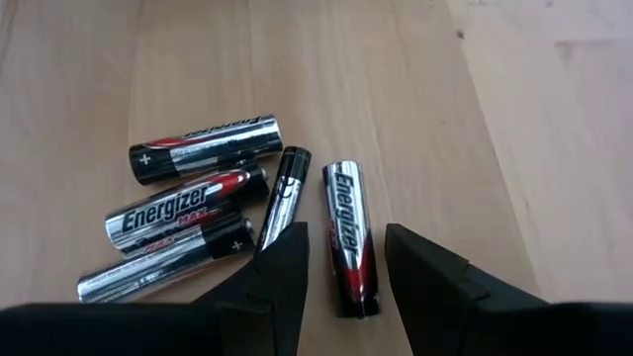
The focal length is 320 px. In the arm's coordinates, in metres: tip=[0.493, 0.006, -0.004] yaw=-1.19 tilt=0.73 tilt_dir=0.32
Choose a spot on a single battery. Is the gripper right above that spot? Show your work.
Single battery: pixel (348, 232)
Spot straight below the gripper: (349, 234)
Offset right in the picture ≈ -0.001 m
Offset up in the picture ≈ -0.001 m
Picture right, in the arm's axes = (cos(yaw), sin(yaw)) = (cos(-1.19), sin(-1.19)) = (0.372, -0.928)
Picture up, in the arm's axes = (-sin(yaw), cos(yaw)) = (0.928, 0.372)
Move = offset right × picture right + offset up × picture up = -0.001 × (0.372, -0.928) + (-0.001) × (0.928, 0.372) = (-0.001, 0.001) m
Target = tip + move = (0.493, 0.006) + (-0.001, 0.001) = (0.492, 0.007) m
Length of the move = √((-0.001)² + 0.001²) = 0.001 m
Lined up (within 0.02 m)? 0.001 < 0.02, so yes
